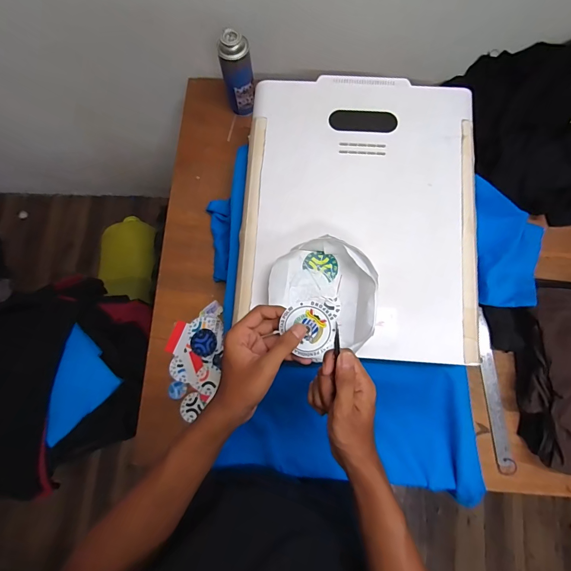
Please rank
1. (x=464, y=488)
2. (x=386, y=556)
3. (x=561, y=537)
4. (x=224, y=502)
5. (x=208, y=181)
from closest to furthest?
(x=386, y=556) < (x=224, y=502) < (x=464, y=488) < (x=208, y=181) < (x=561, y=537)

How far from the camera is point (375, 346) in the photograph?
0.54m

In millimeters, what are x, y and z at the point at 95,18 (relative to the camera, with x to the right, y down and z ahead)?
(-729, -1026, 1307)

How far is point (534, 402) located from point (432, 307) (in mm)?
291

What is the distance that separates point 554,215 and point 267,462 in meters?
0.80

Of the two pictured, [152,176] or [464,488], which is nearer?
[464,488]

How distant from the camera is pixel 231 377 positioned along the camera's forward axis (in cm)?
37.9

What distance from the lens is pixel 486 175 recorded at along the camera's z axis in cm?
72.4

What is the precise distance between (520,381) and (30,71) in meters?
1.90

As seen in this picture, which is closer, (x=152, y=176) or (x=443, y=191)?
(x=443, y=191)

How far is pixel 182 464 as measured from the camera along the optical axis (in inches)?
14.54

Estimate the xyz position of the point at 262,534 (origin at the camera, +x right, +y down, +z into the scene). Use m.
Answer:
(-0.027, 0.287, 0.393)

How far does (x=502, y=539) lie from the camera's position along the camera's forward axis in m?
1.32

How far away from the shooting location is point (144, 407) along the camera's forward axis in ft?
2.25

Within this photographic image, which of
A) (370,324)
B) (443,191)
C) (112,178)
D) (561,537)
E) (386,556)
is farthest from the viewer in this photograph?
(112,178)

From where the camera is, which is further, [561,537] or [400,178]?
[561,537]

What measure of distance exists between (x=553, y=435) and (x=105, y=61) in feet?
6.28

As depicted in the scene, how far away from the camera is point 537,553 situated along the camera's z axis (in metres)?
1.30

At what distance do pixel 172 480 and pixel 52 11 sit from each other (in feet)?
5.29

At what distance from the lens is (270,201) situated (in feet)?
1.94

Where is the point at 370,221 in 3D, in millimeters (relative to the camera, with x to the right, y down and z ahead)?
(146, -110, 581)

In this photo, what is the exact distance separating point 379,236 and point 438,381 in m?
0.29

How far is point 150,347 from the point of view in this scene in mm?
707
